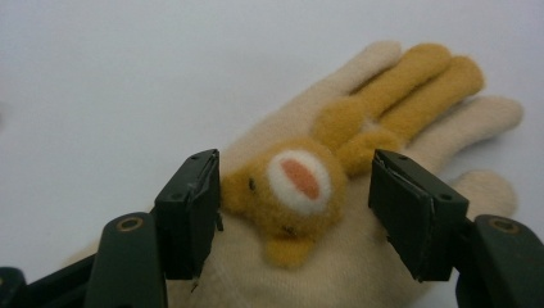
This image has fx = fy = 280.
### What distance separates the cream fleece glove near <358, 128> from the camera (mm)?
Roughly 120 mm from the viewpoint.

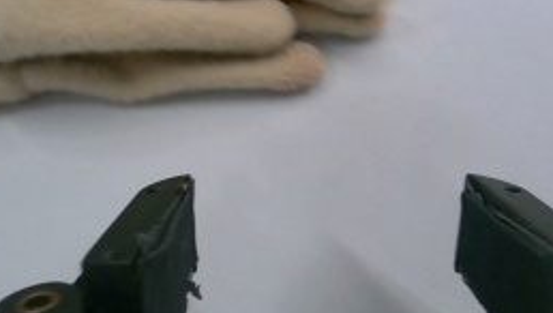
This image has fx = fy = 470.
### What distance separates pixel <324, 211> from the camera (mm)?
Roughly 148 mm from the viewpoint.

